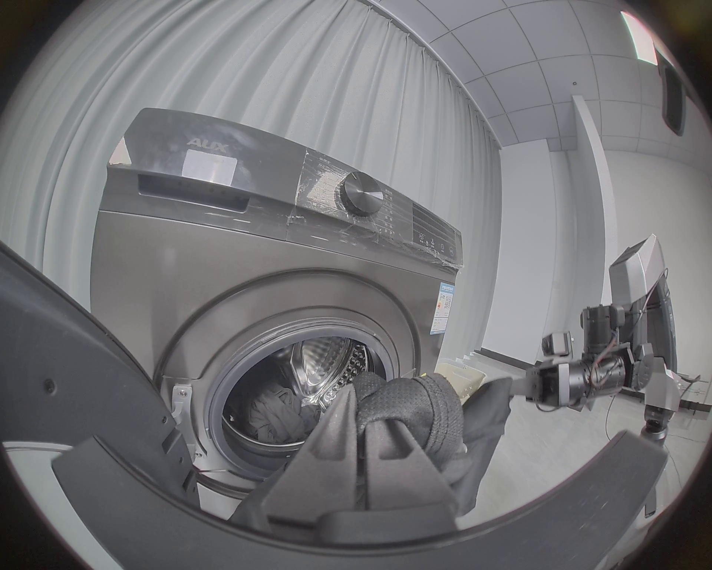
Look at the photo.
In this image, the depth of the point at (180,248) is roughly 14.4 cm.
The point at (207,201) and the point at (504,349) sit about 278.7 cm from each other.
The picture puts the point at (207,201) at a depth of 15.0 cm.
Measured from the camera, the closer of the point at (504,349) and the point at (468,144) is the point at (468,144).
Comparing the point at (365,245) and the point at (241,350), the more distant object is the point at (365,245).
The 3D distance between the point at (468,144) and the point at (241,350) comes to 223.9 cm.
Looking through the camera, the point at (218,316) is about 17.7 cm away.
